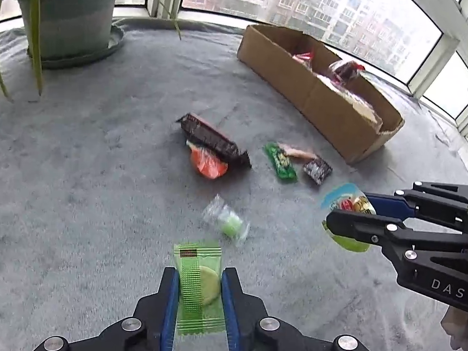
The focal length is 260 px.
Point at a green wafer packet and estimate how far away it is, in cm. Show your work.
Pixel: (199, 287)
Edges: (197, 242), (200, 334)
Apparent size = √((200 - 197)² + (334 - 242)²) = 92 px
Real size ≈ 4.7 cm
Distance = focal length · real size / apparent size = 260 · 4.7 / 92 = 13.3 cm
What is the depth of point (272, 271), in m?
0.191
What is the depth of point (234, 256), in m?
0.191
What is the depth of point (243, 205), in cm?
21.6
